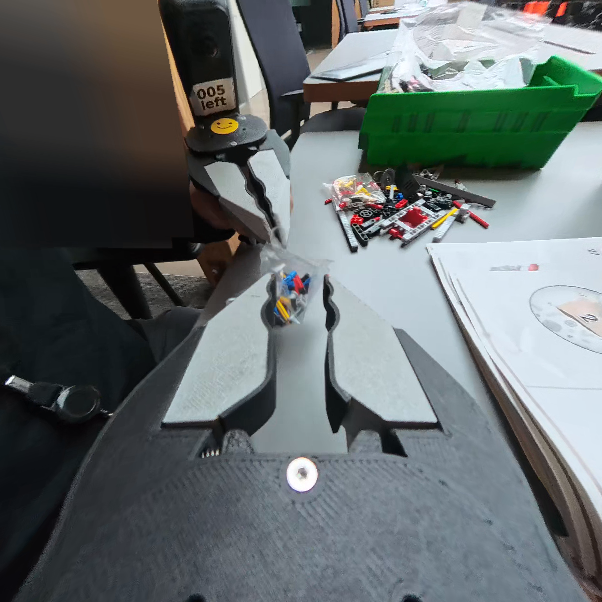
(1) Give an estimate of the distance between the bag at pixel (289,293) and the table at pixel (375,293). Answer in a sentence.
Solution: Measured point to point, the bag at pixel (289,293) and the table at pixel (375,293) are 131 mm apart.
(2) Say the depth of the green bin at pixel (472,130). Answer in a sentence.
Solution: The green bin at pixel (472,130) is at a depth of 372 mm.
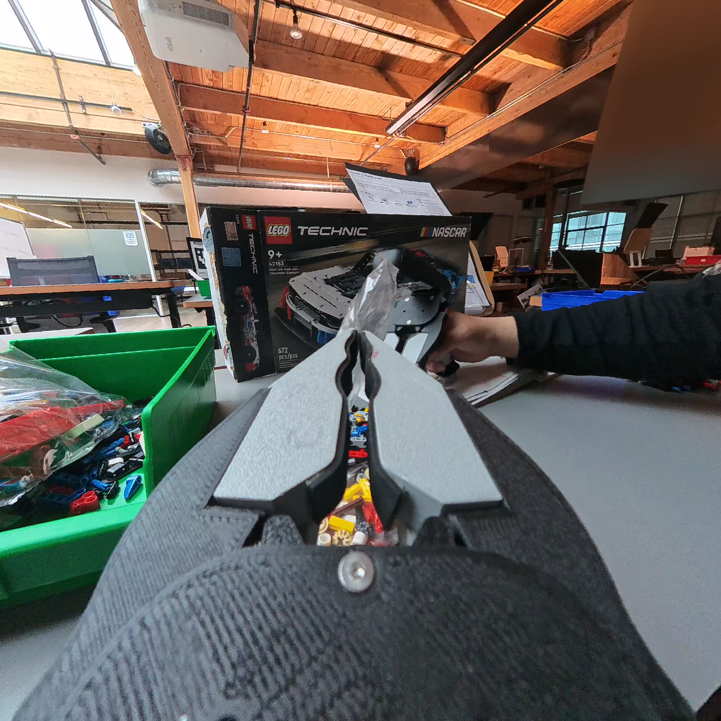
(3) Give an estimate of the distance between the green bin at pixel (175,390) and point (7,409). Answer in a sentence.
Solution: Measured point to point, the green bin at pixel (175,390) and point (7,409) are 144 mm apart.
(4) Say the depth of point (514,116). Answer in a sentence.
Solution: Point (514,116) is at a depth of 4495 mm.
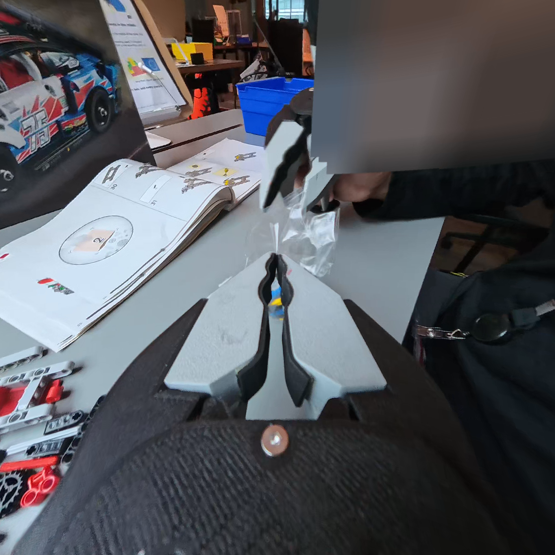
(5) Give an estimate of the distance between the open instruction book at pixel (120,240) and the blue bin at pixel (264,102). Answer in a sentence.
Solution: Measured point to point, the open instruction book at pixel (120,240) and the blue bin at pixel (264,102) are 489 mm apart.
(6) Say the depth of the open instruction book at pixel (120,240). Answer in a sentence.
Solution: The open instruction book at pixel (120,240) is at a depth of 287 mm.
